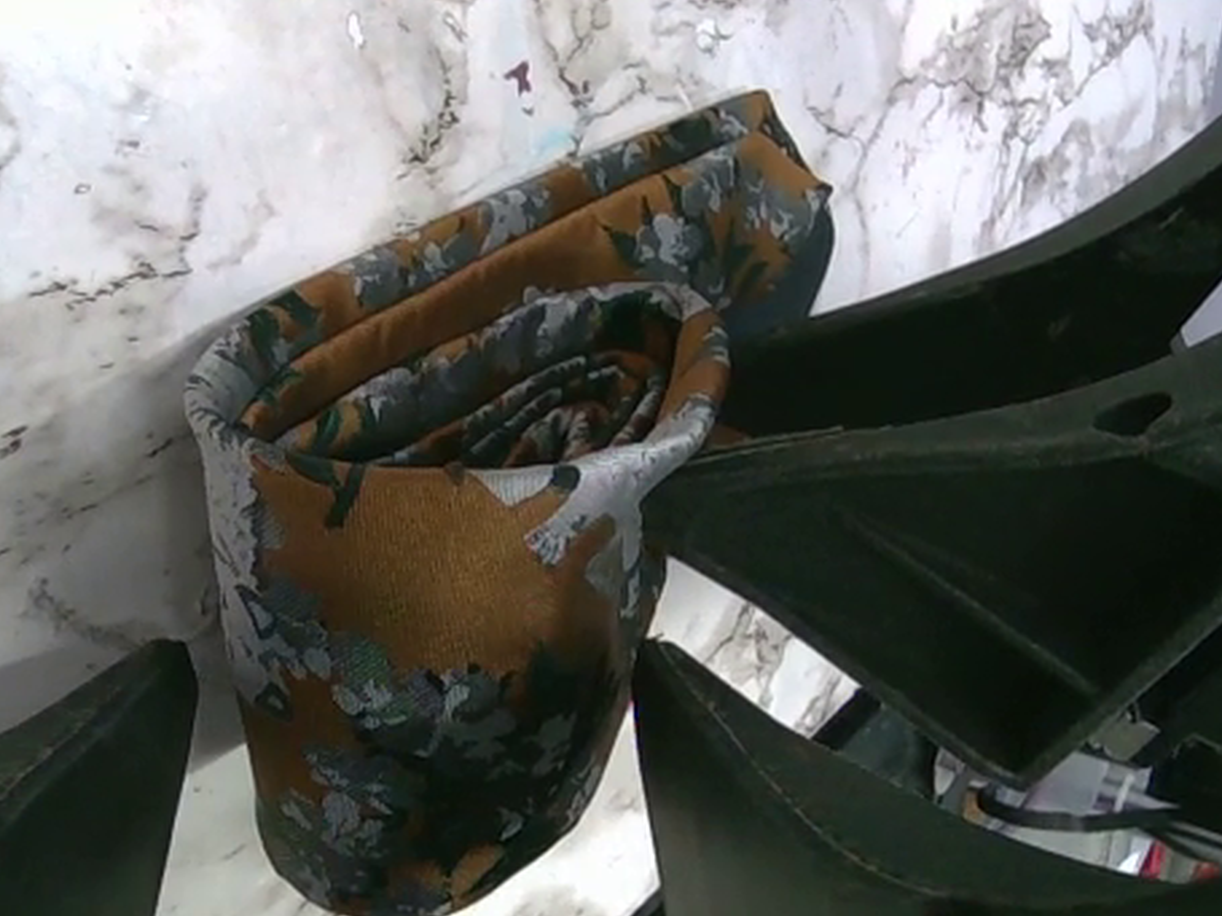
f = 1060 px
- Find the roll. Give the pixel, then the depth in meters. If it isn't there, say 'absent'.
- 452,600, 0.124 meters
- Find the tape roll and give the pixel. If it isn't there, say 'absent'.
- absent
